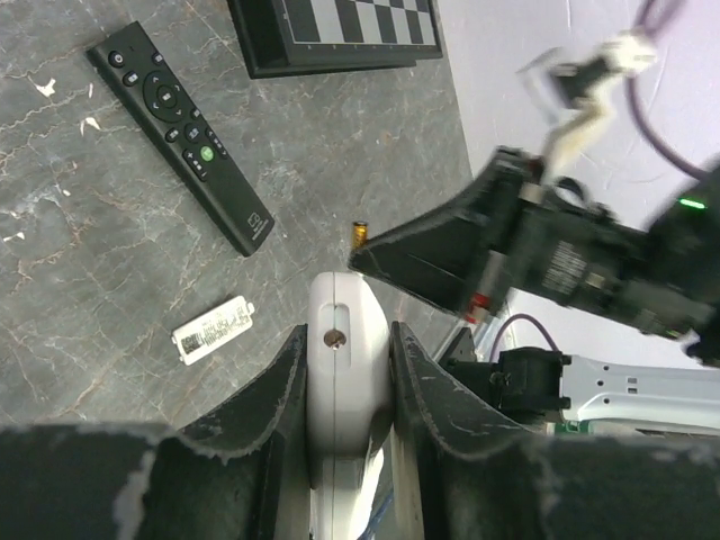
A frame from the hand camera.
So how far away from us is the surface at (122,255) in this picture? Roughly is fine.
The depth of the surface at (122,255) is 27 cm.

So how far away from us is the surface at (696,215) in this picture? Roughly is fine.
The depth of the surface at (696,215) is 21 cm.

So how far away from us is the surface at (261,443) in this picture? Roughly is fine.
The depth of the surface at (261,443) is 6 cm.

